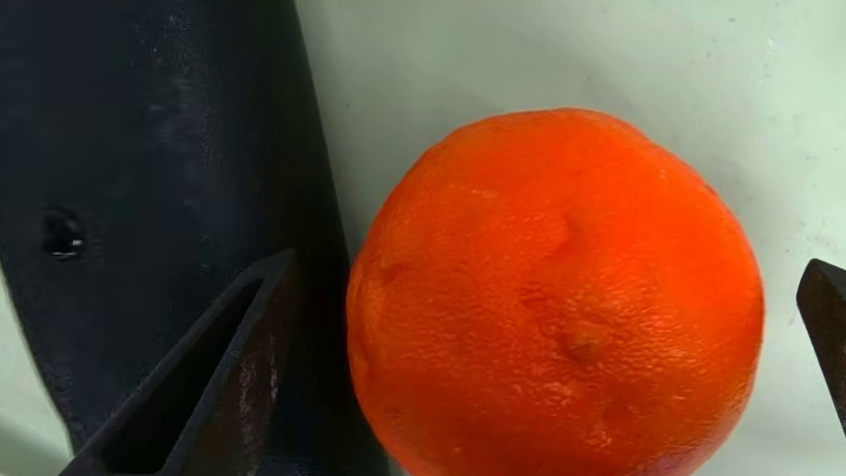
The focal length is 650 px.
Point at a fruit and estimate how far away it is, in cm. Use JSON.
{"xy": [556, 293], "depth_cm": 8.6}
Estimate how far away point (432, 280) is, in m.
0.091
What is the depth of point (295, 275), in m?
0.121
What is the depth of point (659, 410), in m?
0.089
